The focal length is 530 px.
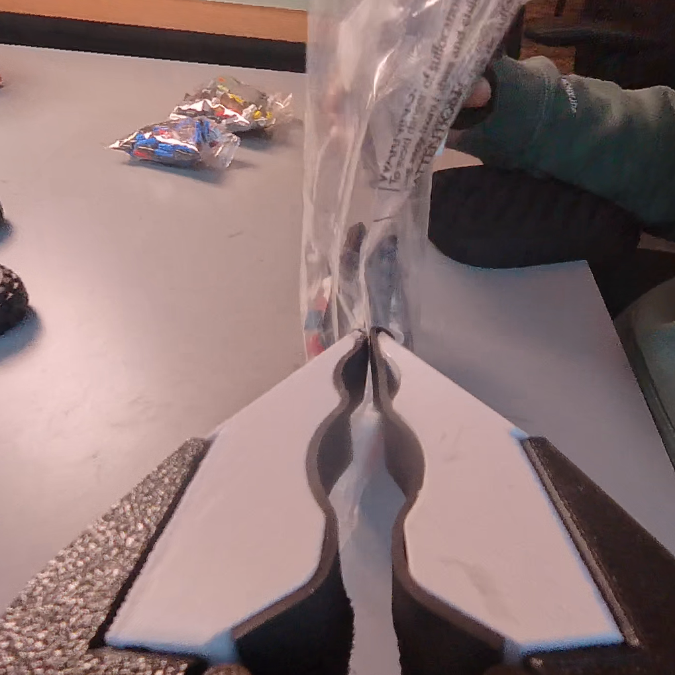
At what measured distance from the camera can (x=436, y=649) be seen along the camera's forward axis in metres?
0.067

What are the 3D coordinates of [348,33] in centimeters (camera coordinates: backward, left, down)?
(-14.1, -0.4, -7.3)

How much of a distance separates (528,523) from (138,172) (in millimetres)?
481

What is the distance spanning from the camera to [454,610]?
0.208 feet

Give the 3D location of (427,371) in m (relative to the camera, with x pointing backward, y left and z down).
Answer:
(-0.115, -0.021, 0.008)

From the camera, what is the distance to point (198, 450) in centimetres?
9.5

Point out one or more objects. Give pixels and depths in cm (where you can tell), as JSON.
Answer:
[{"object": "grey table", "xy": [88, 448], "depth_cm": 26.6}, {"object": "clear plastic bag", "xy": [432, 0]}]

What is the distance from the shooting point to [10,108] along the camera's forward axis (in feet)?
1.877

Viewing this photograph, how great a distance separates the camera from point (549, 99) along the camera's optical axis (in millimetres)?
398

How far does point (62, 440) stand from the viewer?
0.887 feet

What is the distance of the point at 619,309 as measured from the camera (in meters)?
0.400

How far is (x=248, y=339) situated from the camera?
12.97 inches
